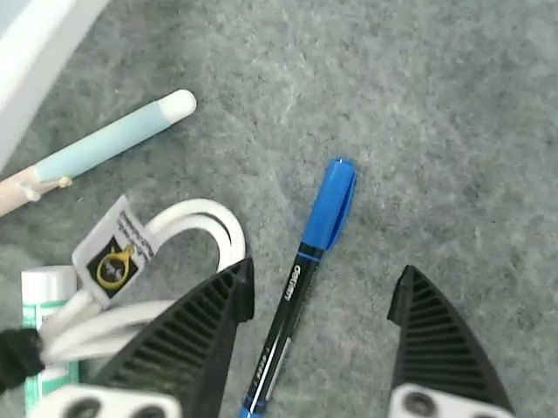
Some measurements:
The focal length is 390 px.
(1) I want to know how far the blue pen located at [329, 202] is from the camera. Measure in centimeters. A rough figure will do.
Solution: Maybe 17 cm.
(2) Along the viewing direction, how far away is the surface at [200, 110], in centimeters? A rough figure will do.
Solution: Somewhere near 18 cm.
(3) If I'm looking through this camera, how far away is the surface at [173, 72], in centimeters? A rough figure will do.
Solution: It's 18 cm away.
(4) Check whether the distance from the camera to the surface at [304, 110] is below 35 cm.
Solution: Yes.
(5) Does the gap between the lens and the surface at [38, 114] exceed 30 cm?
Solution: No.
